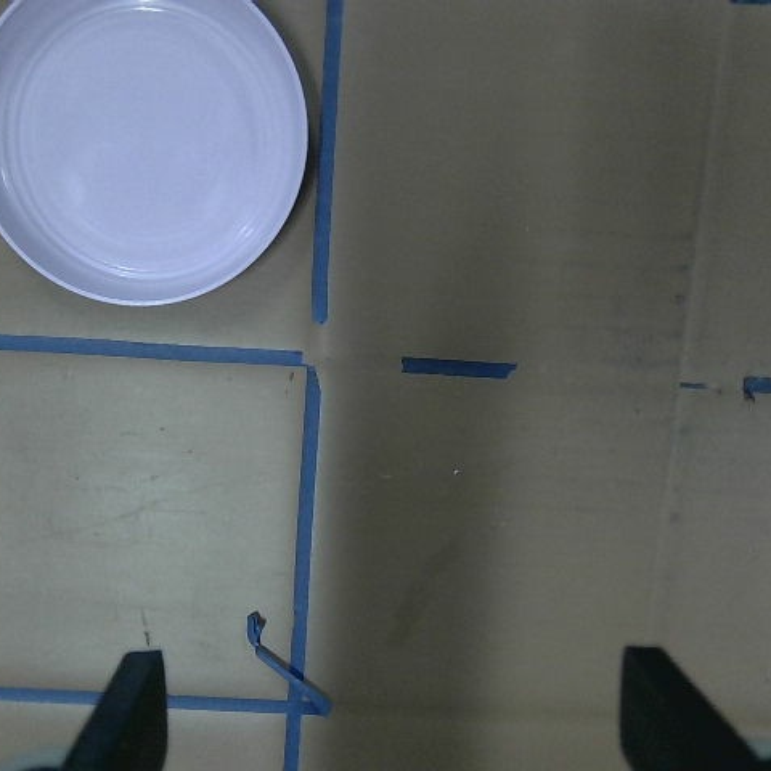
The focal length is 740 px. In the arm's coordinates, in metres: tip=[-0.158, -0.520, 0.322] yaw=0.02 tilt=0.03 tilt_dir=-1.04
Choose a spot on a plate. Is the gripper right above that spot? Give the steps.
Plate: at (137, 127)
Where the gripper would land: (352, 412)
Offset right in the image ~ -0.130 m
Offset up in the image ~ 0.179 m
Image right, in the arm's axes = (cos(yaw), sin(yaw)) = (cos(0.02), sin(0.02)) = (1.000, 0.020)
Image up, in the arm's axes = (-sin(yaw), cos(yaw)) = (-0.020, 1.000)
Move = offset right * image right + offset up * image up = -0.130 * (1.000, 0.020) + 0.179 * (-0.020, 1.000) = (-0.134, 0.176) m
Goal = tip + move = (-0.158, -0.520) + (-0.134, 0.176) = (-0.292, -0.344) m
Distance to move = sqrt((-0.134)**2 + 0.176**2) = 0.221 m
Lined up (within 0.02 m)? 0.221 >= 0.02, so no
